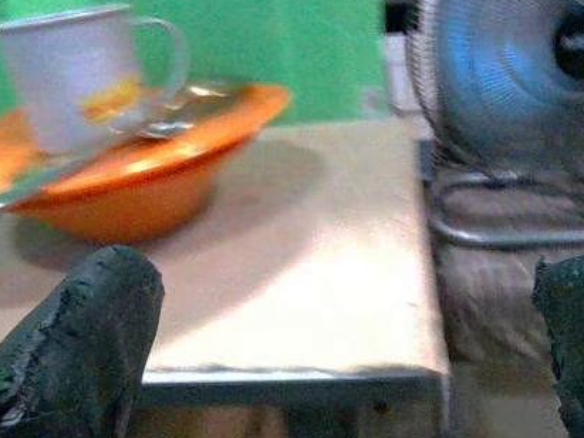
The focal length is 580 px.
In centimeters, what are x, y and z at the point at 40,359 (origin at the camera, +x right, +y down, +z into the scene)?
(-2.9, 1.6, 6.6)

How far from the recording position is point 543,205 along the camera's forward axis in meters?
0.833

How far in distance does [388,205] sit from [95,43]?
19.3cm

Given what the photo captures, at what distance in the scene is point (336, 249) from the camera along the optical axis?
0.317 meters

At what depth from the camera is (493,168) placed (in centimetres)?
88.7

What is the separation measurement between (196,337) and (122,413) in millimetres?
188

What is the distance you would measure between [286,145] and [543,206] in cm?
52.2

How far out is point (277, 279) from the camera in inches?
11.79

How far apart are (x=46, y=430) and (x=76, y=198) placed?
0.226m

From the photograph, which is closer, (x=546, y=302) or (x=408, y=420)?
(x=546, y=302)

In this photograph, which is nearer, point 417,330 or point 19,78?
point 417,330

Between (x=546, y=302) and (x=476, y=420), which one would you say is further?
(x=476, y=420)

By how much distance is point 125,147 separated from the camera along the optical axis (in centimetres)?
33.1

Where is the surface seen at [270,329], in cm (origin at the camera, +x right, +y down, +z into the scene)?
(-1.0, 5.0, 26.2)

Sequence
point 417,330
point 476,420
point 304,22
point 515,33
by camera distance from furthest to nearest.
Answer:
1. point 476,420
2. point 515,33
3. point 304,22
4. point 417,330

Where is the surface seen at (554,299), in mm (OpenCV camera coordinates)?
(43, 13, 92)

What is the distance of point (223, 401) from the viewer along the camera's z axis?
0.242m

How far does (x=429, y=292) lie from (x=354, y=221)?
84mm

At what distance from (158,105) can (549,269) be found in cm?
30.0

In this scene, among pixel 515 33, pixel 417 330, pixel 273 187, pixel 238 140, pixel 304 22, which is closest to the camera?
pixel 417 330

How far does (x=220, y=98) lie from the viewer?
37.3cm

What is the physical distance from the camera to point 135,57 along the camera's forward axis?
1.146 feet

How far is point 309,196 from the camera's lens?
383 millimetres
